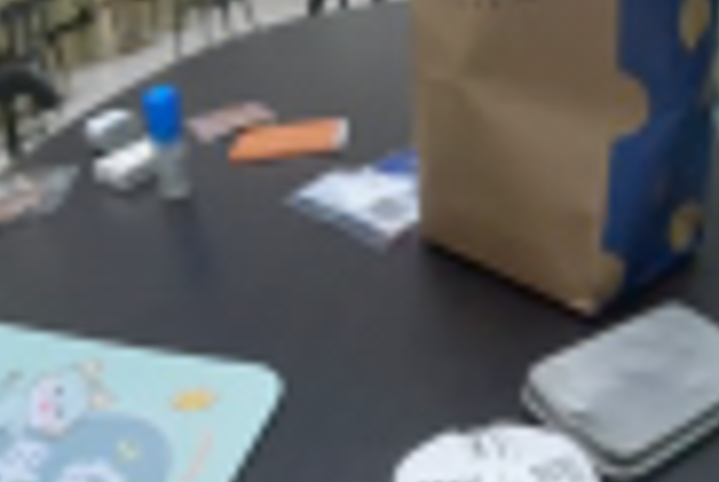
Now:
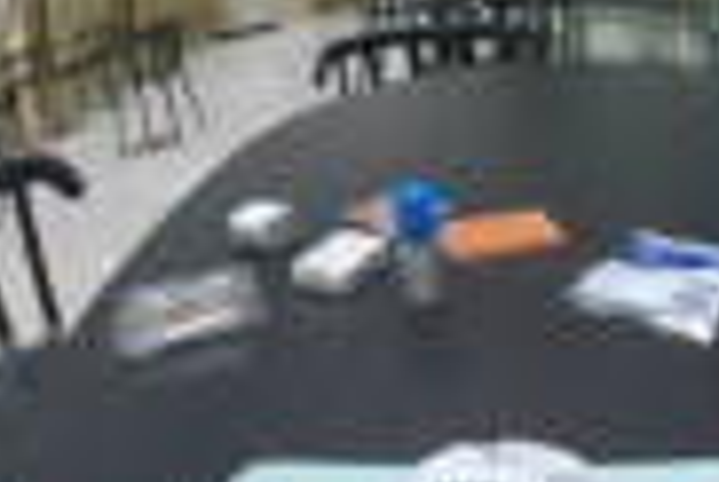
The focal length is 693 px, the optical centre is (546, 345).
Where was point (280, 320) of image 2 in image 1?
[70, 209]
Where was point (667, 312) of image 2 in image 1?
[364, 217]
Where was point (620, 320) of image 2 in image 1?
[322, 223]
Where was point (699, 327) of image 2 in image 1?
[383, 234]
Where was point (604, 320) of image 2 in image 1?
[310, 223]
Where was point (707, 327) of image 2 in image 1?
[391, 234]
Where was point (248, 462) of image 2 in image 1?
out of view
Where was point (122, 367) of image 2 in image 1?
out of view
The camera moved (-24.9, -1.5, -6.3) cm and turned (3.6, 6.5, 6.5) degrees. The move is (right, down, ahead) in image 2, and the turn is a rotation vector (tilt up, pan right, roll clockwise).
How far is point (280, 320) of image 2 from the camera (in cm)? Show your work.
In image 1: (70, 209)
Lens distortion: too large to triangulate
Estimated depth ≈ 46.5 cm
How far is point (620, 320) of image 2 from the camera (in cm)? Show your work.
In image 1: (322, 223)
Lens distortion: too large to triangulate
Estimated depth ≈ 46.2 cm
